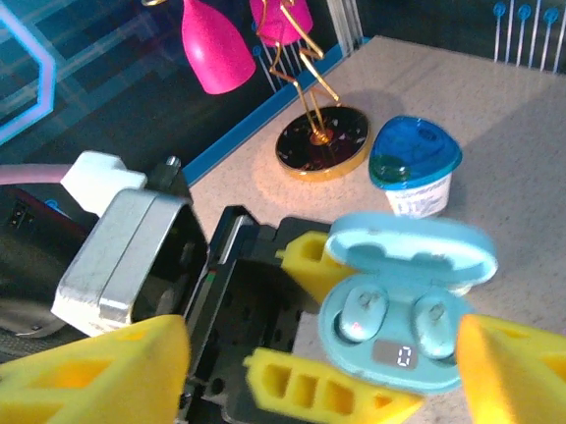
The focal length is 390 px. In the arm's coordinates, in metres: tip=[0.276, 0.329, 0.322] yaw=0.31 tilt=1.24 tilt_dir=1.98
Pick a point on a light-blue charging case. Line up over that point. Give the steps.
Light-blue charging case: pixel (409, 318)
Where the gripper would land: (367, 400)
Offset right in the image ≈ 0.019 m
Offset up in the image ≈ 0.024 m
Image right, in the arm's axes = (cos(yaw), sin(yaw)) = (cos(0.31), sin(0.31)) = (0.952, 0.305)
Image up, in the arm's axes = (-sin(yaw), cos(yaw)) = (-0.305, 0.952)
Move = offset right × image right + offset up × image up = 0.019 × (0.952, 0.305) + 0.024 × (-0.305, 0.952) = (0.011, 0.029) m
New position = tip + move = (0.276, 0.329) + (0.011, 0.029) = (0.287, 0.358) m
Distance to move = √(0.011² + 0.029²) = 0.031 m
Lined up before moving (within 0.02 m)? 0.031 ≥ 0.02, so no
